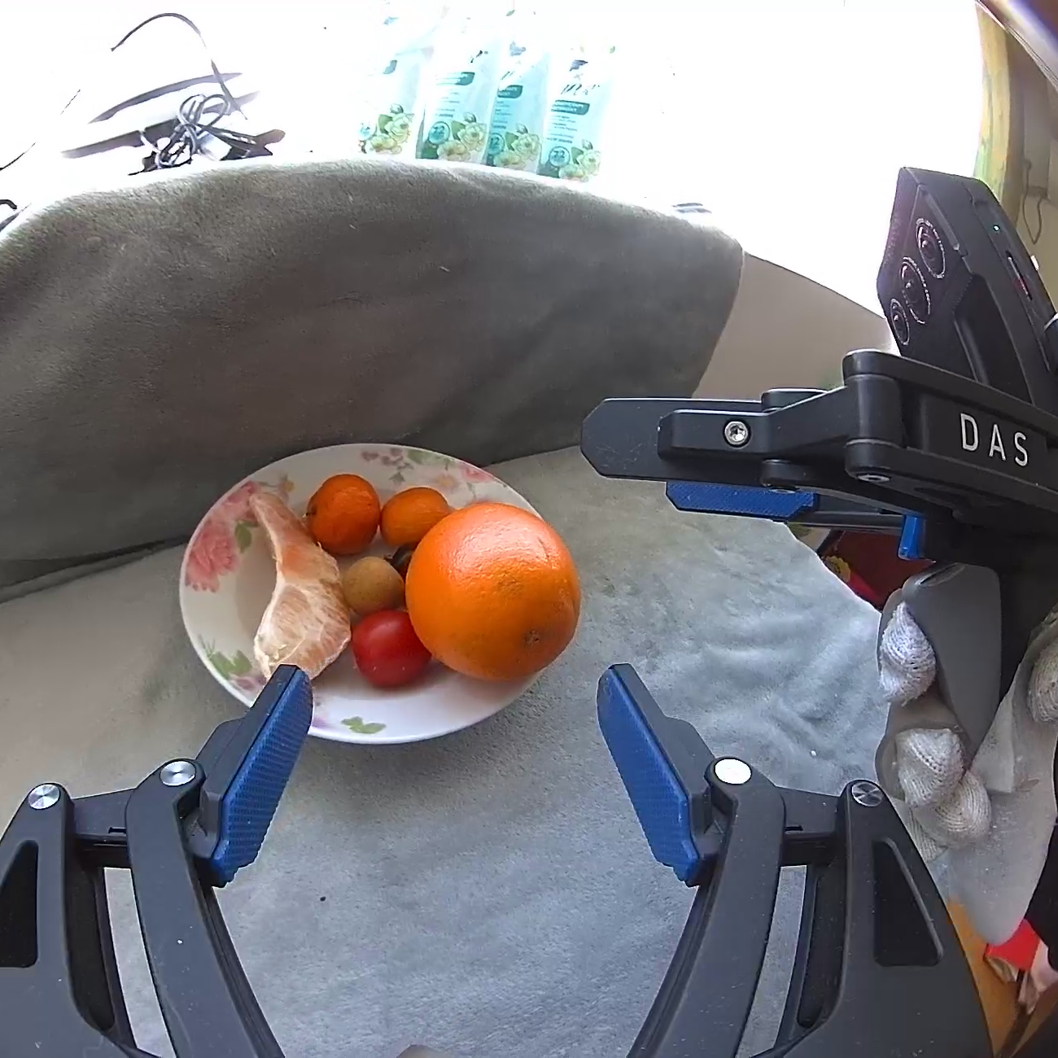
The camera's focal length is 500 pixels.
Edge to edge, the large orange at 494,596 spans 61 millimetres.
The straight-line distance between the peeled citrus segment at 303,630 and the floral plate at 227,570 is 65 millimetres.
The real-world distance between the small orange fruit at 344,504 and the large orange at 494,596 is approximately 108 millimetres.
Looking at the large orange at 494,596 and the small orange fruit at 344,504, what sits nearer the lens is the large orange.
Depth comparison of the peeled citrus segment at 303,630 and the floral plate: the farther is the floral plate.
